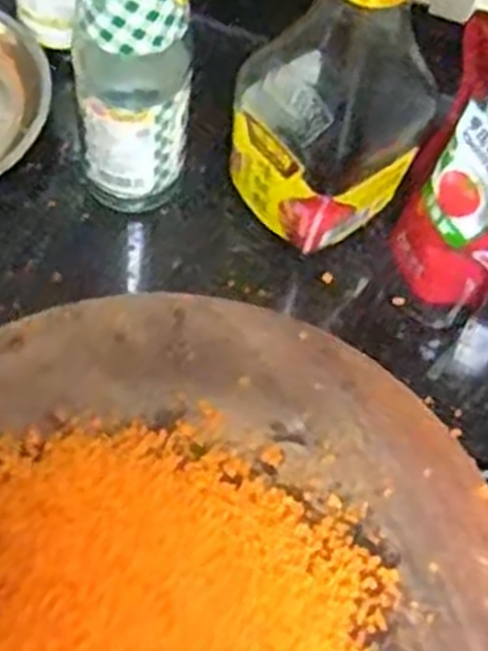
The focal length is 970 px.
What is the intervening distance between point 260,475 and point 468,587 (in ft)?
0.358

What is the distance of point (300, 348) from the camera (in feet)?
1.648

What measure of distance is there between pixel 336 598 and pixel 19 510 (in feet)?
0.497

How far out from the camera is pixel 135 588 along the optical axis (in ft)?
1.427

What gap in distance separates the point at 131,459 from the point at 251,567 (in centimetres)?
7.6

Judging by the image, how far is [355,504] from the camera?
1.550ft

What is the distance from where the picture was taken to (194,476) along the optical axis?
1.531ft

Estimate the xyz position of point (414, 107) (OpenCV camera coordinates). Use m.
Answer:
(0.085, -0.109, 0.487)

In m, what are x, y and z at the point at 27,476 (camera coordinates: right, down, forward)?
(-0.103, 0.071, 0.456)

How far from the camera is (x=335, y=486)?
47.5 centimetres

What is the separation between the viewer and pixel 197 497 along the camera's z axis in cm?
46.1

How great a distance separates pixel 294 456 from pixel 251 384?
0.140ft

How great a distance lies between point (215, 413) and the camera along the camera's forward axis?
0.485 m

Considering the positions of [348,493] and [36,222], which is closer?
[348,493]

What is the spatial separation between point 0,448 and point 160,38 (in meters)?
0.210

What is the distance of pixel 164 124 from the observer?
0.506 m

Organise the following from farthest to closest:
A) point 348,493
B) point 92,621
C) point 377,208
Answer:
point 377,208, point 348,493, point 92,621

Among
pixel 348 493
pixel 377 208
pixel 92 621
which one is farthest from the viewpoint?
pixel 377 208

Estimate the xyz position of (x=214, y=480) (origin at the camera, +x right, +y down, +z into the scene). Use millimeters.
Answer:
(-14, 74, 468)

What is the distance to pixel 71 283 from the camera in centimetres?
55.9

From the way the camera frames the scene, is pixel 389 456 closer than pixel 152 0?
No

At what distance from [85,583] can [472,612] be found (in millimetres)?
179

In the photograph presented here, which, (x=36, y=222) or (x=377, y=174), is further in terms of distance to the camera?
(x=36, y=222)
